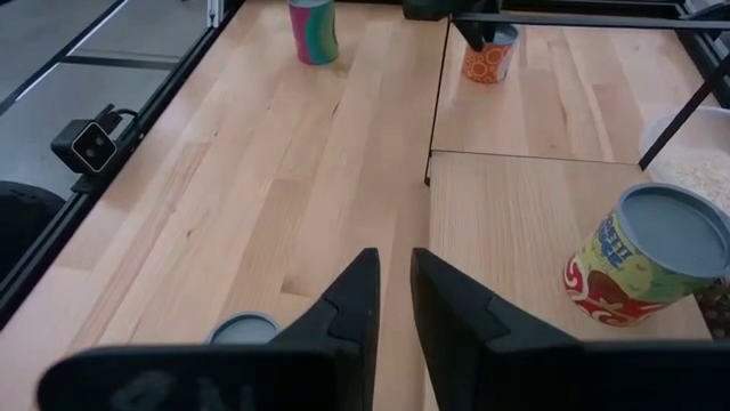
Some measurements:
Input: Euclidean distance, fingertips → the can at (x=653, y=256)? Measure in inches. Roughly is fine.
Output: Close to 7 in.
